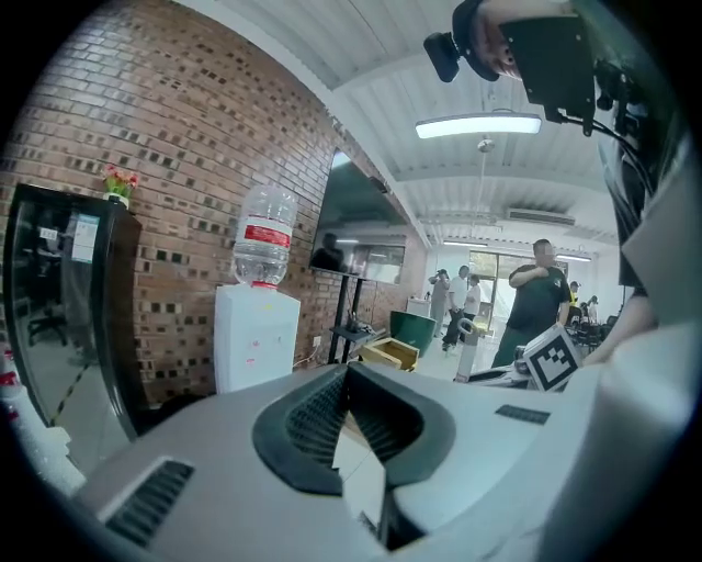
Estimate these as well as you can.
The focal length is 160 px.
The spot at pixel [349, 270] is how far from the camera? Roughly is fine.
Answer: 1.1 m.
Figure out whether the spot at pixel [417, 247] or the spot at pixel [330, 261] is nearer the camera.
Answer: The spot at pixel [330, 261].
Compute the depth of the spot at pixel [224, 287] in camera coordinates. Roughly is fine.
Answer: 0.7 m.
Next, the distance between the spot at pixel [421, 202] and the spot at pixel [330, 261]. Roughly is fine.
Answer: 3.5 m.
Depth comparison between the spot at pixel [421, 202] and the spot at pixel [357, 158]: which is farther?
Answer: The spot at pixel [421, 202].
